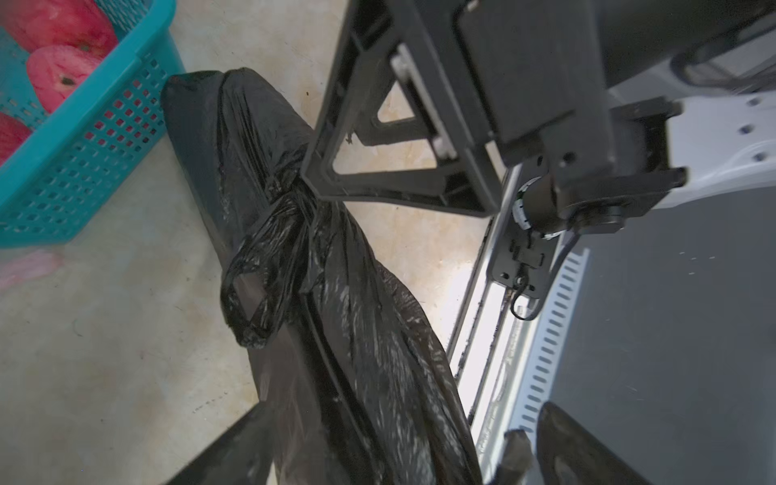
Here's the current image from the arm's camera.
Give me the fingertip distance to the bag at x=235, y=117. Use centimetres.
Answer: 21.2 cm, roughly.
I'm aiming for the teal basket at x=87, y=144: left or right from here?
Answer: I'm going with left.
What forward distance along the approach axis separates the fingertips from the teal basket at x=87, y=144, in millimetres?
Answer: Around 162 mm forward.
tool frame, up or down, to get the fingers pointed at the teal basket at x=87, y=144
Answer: The gripper should go up.
